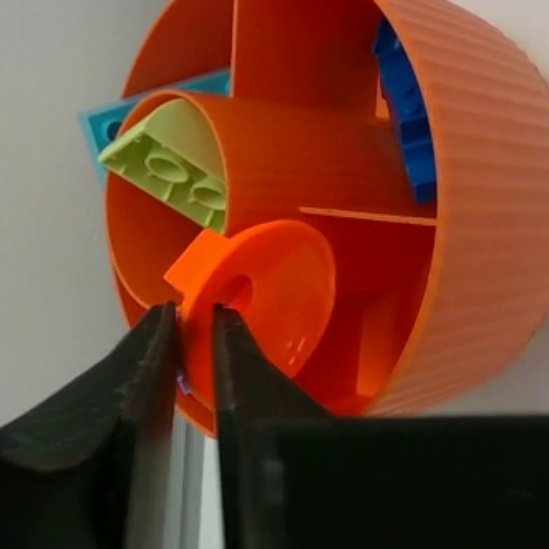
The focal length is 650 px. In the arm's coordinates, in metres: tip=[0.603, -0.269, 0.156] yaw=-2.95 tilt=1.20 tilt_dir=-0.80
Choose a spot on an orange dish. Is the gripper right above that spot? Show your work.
Orange dish: at (490, 178)
Spot straight below the gripper: (279, 318)
Error right in the picture: about 0.040 m
Error up in the picture: about 0.033 m
Picture right, in the arm's axes = (cos(yaw), sin(yaw)) = (cos(-2.95), sin(-2.95)) = (-0.982, -0.190)
Picture up, in the arm's axes = (-sin(yaw), cos(yaw)) = (0.190, -0.982)
Move = error right * picture right + error up * picture up = 0.040 * (-0.982, -0.190) + 0.033 * (0.190, -0.982) = (-0.033, -0.040) m
Target = tip + move = (0.603, -0.269) + (-0.033, -0.040) = (0.570, -0.309) m
Length of the move = sqrt((-0.033)^2 + (-0.040)^2) = 0.052 m
Lined up (within 0.02 m)? 0.052 >= 0.02, so no
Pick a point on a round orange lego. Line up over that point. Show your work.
Round orange lego: at (266, 291)
Spot straight below the gripper: (279, 318)
Error right in the picture: about 0.007 m
Error up in the picture: about 0.007 m
Picture right, in the arm's axes = (cos(yaw), sin(yaw)) = (cos(-2.95), sin(-2.95)) = (-0.982, -0.190)
Picture up, in the arm's axes = (-sin(yaw), cos(yaw)) = (0.190, -0.982)
Move = error right * picture right + error up * picture up = 0.007 * (-0.982, -0.190) + 0.007 * (0.190, -0.982) = (-0.006, -0.008) m
Target = tip + move = (0.603, -0.269) + (-0.006, -0.008) = (0.597, -0.277) m
Length of the move = sqrt((-0.006)^2 + (-0.008)^2) = 0.010 m
Already lined up (within 0.02 m)? 0.010 < 0.02, so yes
